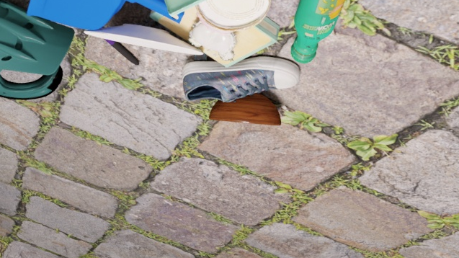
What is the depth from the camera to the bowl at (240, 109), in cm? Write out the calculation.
Edge pixels: (210, 111), (280, 116)
Actual size parallel to the image plane ~ 14.5 cm
Apparent size = sqrt((280 - 210)**2 + (116 - 111)**2) = 70 px
Focal length ~ 660 px
Depth = focal length * actual size / apparent size = 660 * 14.5 / 70 = 136.7 cm
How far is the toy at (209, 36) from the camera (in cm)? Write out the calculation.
Edge pixels: (189, 32), (233, 52)
Actual size parallel to the image plane ~ 8.5 cm
Apparent size = sqrt((233 - 189)**2 + (52 - 32)**2) = 48 px
Depth = focal length * actual size / apparent size = 660 * 8.5 / 48 = 116.9 cm
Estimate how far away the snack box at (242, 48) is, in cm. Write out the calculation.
Edge pixels: (149, 15), (278, 32)
Actual size parallel to the image plane ~ 23.7 cm
Apparent size = sqrt((278 - 149)**2 + (32 - 15)**2) = 130 px
Depth = focal length * actual size / apparent size = 660 * 23.7 / 130 = 120.3 cm
